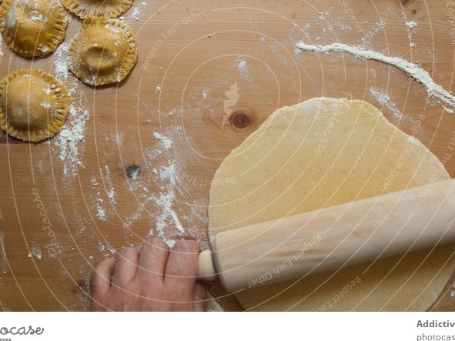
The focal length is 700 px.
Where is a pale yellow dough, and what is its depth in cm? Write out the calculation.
Position in the image: (324, 178)
Edge pixels: (259, 128), (428, 305)
Size in pixels = sqrt((428 - 259)^2 + (305 - 128)^2) = 245 px
True size ≈ 20.3 cm
Depth = focal length * true size / size in pixels = 700 * 20.3 / 245 = 58.0 cm
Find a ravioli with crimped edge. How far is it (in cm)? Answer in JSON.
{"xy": [31, 105], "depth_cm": 59.3}
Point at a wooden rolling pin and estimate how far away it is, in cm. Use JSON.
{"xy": [344, 234], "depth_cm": 53.6}
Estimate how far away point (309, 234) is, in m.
0.54
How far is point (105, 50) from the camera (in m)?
0.60
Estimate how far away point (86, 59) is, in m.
0.60
